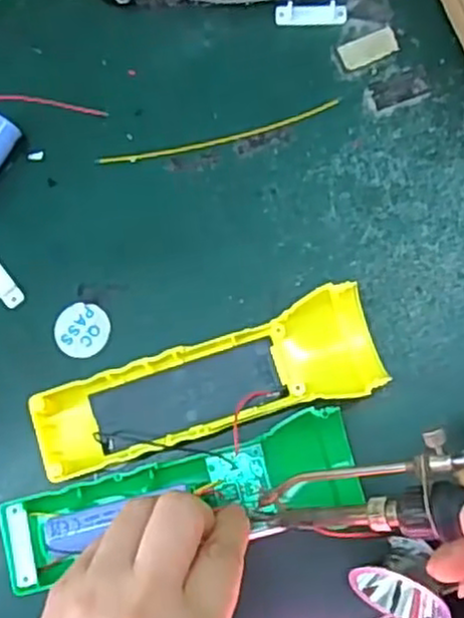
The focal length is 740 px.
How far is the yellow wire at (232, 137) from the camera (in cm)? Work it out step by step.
Endpoints: (98, 164), (338, 104)
Real size ≈ 12.9 cm
Size in pixels = √((338 − 98)² + (164 − 104)²) = 247 px
Distance from the camera = focal length × real size ÷ size in pixels = 740 × 12.9 ÷ 247 = 38.6 cm
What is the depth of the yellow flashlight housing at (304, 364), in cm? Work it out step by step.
Endpoints: (32, 428), (369, 334)
Real size ≈ 16.6 cm
Size in pixels = √((369 − 32)² + (428 − 334)²) = 350 px
Distance from the camera = focal length × real size ÷ size in pixels = 740 × 16.6 ÷ 350 = 35.1 cm
